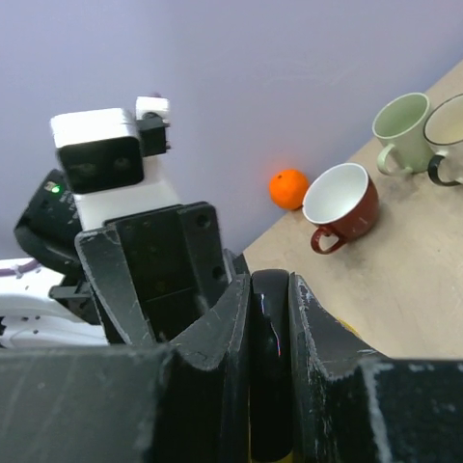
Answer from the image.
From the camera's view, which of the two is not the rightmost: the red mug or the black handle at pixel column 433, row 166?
the red mug

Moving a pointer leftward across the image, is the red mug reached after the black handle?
yes

